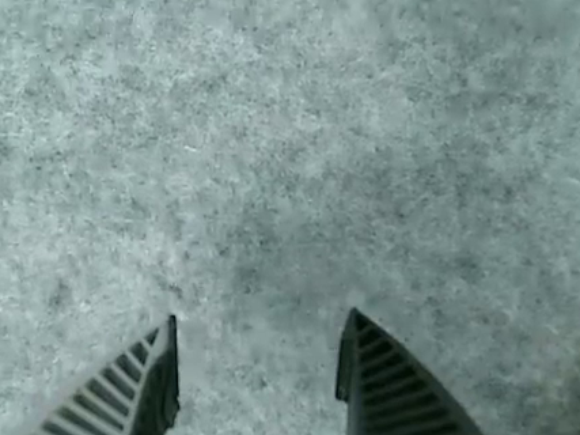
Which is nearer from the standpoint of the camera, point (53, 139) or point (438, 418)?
point (438, 418)

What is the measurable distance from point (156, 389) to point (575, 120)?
12.1cm

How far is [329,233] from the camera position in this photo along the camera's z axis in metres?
0.15

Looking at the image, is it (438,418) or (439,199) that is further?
(439,199)

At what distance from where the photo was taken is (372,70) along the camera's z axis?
158 millimetres

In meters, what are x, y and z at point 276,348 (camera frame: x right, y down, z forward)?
(-0.003, 0.033, 0.152)

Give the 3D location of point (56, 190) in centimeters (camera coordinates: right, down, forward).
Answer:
(-5.9, -0.7, 15.2)

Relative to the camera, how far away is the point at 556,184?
0.522 ft

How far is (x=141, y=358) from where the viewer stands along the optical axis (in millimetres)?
111

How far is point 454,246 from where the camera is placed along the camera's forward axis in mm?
156

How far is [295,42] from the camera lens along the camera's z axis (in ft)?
0.52

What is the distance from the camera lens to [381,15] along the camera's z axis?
159 mm

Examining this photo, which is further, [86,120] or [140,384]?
[86,120]

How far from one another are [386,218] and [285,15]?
0.185 feet

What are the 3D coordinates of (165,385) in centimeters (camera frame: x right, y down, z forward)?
(-2.3, 3.1, 11.1)

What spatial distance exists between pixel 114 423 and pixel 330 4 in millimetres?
114

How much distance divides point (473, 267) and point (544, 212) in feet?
0.07

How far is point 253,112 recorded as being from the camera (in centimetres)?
15.5

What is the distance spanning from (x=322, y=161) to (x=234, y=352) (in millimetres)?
53

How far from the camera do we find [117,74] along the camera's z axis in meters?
0.15

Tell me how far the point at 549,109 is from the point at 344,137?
51mm
